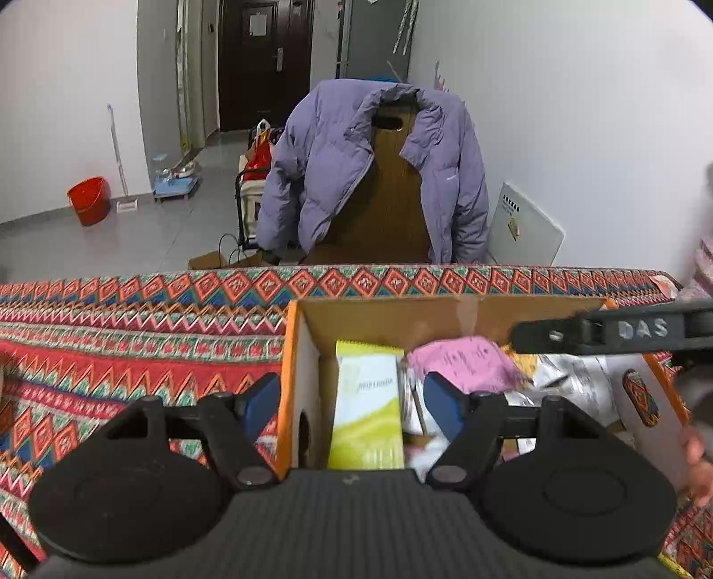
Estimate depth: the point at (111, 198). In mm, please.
Approx. 2035mm.

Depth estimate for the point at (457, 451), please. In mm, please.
Approx. 69mm.

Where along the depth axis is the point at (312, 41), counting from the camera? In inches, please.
Approx. 126.8in.

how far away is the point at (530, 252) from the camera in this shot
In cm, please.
Approx. 110.3cm.

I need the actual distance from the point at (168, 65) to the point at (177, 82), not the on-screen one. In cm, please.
Approx. 27.3cm.

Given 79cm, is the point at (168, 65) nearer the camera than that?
No.

